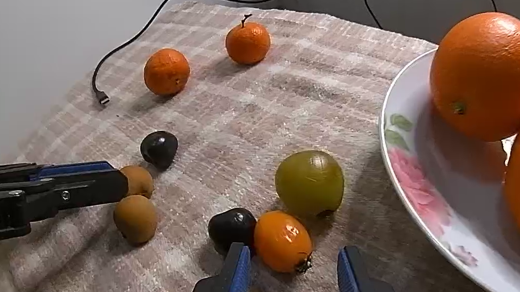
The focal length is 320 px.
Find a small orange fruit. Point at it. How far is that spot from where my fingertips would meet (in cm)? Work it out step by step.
Where the fingertips would meet: at (293, 261), depth ~ 12.9 cm
Small orange fruit: at (283, 241), depth ~ 13.1 cm
Forward = object depth - fingertip depth = 13.1 - 12.9 = 0.2 cm
Right of the fingertips ~ -0.4 cm
Down from the fingertips ~ -0.8 cm
Distance = sqrt(forward**2 + right**2 + down**2) = sqrt(0.2**2 + (-0.4)**2 + (-0.8)**2) = 0.9 cm
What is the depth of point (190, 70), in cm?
26.5
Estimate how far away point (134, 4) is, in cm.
35.0
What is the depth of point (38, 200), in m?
0.110
